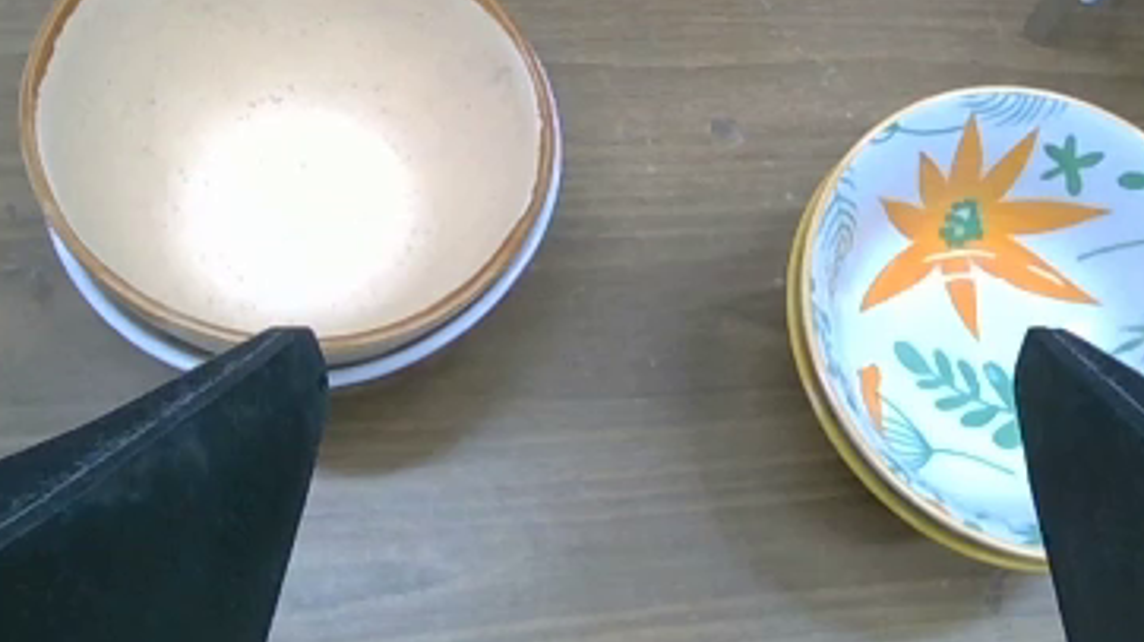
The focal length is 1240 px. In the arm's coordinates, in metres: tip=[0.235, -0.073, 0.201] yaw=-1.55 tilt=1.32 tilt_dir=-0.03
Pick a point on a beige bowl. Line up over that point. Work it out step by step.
Beige bowl: pixel (292, 128)
Going straight down, the gripper lands at: (573, 587)
Offset right in the image: about -0.080 m
Offset up in the image: about 0.110 m
Image right, in the arm's axes = (cos(yaw), sin(yaw)) = (cos(-1.55), sin(-1.55)) = (0.021, -1.000)
Image up, in the arm's axes = (-sin(yaw), cos(yaw)) = (1.000, 0.021)
Move = offset right * image right + offset up * image up = -0.080 * (0.021, -1.000) + 0.110 * (1.000, 0.021) = (0.108, 0.082) m
Goal = tip + move = (0.235, -0.073) + (0.108, 0.082) = (0.343, 0.009) m
Length of the move = sqrt(0.108^2 + 0.082^2) = 0.136 m
Already lined up (within 0.02 m)? 0.136 >= 0.02, so no
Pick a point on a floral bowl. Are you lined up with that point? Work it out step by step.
Floral bowl: pixel (997, 213)
Going straight down, the gripper lands at: (573, 587)
Offset right in the image: about 0.111 m
Offset up in the image: about 0.099 m
Image right, in the arm's axes = (cos(yaw), sin(yaw)) = (cos(-1.55), sin(-1.55)) = (0.021, -1.000)
Image up, in the arm's axes = (-sin(yaw), cos(yaw)) = (1.000, 0.021)
Move = offset right * image right + offset up * image up = 0.111 * (0.021, -1.000) + 0.099 * (1.000, 0.021) = (0.101, -0.109) m
Goal = tip + move = (0.235, -0.073) + (0.101, -0.109) = (0.336, -0.182) m
Length of the move = sqrt(0.101^2 + (-0.109)^2) = 0.149 m
Lined up (within 0.02 m)? 0.149 >= 0.02, so no
